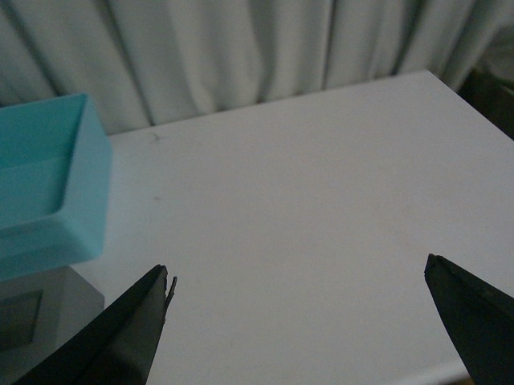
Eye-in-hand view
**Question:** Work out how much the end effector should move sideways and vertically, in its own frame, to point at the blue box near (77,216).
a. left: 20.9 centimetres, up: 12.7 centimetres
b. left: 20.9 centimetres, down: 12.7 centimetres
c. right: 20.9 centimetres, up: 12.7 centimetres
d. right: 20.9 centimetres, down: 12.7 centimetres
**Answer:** b.

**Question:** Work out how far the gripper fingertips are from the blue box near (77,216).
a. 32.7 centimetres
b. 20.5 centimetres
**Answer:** a.

